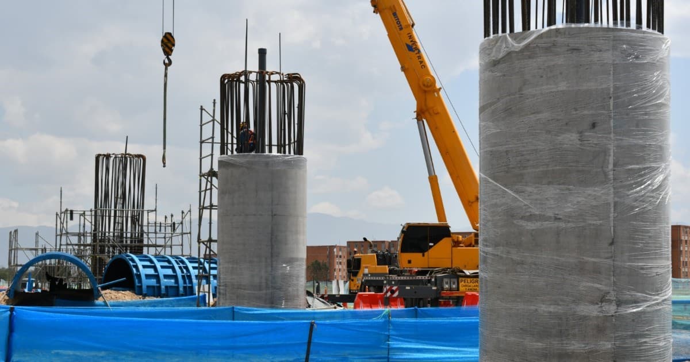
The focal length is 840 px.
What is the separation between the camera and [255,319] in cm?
1338

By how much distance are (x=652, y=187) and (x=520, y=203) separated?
948mm

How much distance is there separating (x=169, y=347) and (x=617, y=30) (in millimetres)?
5841

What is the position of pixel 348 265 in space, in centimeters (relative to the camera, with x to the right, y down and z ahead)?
(11, 289, 2875)

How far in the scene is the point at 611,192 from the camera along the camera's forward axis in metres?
5.77

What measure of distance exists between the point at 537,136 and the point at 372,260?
846 inches

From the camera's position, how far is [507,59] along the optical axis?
20.0 feet

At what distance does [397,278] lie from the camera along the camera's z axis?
20.9m

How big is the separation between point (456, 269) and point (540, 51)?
16.6 meters

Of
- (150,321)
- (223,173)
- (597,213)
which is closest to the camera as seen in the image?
(597,213)

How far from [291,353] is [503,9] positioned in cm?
486

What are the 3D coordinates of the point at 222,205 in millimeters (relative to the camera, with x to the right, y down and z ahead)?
(-2337, 476, 15930)

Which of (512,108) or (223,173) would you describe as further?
(223,173)

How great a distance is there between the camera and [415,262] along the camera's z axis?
2317cm

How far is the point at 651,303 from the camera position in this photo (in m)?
5.92

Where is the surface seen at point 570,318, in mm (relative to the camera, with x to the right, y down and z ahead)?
(1561, 953, 5789)

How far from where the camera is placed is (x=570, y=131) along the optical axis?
5.79 meters

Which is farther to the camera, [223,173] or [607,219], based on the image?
[223,173]

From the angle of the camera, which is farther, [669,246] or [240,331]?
[240,331]

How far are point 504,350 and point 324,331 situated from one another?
4.00m

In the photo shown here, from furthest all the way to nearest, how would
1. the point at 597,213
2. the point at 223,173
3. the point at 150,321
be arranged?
the point at 223,173 → the point at 150,321 → the point at 597,213

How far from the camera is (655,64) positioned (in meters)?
6.08

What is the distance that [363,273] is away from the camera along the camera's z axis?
976 inches
